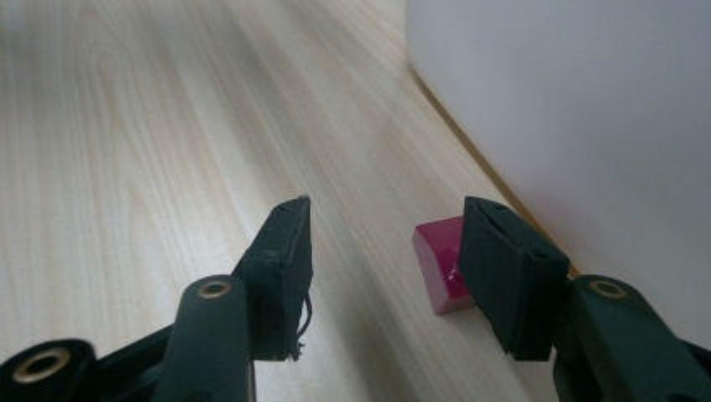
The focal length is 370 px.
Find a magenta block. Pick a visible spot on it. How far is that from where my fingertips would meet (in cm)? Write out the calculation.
Where the fingertips would meet: at (383, 222), depth ≈ 11.2 cm
Magenta block: at (435, 268), depth ≈ 12.8 cm
Forward = object depth − fingertip depth = 12.8 − 11.2 = 1.6 cm
Right of the fingertips ≈ 1.9 cm
Down from the fingertips ≈ 1.7 cm
Total distance = √(forward² + right² + down²) = √(1.6² + 1.9² + 1.7²) = 3.0 cm
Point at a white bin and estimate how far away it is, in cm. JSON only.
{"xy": [587, 109], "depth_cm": 9.8}
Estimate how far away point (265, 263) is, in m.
0.070
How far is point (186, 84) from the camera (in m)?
0.196
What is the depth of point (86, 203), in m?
0.163
